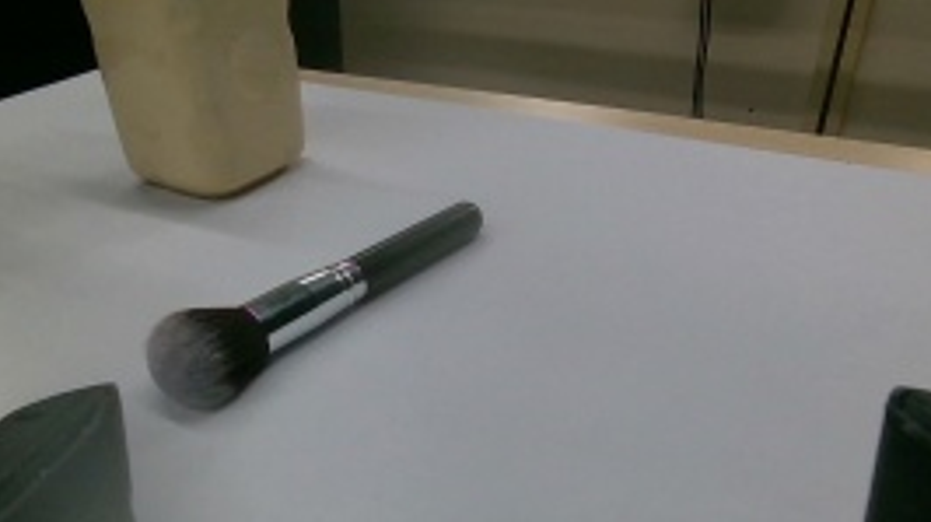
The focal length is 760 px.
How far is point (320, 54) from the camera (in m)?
1.279
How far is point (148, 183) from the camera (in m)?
0.427
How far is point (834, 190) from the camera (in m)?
0.369
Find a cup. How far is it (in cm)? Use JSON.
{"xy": [187, 8], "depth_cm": 34.4}
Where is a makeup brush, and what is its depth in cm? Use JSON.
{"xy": [211, 345], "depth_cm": 24.9}
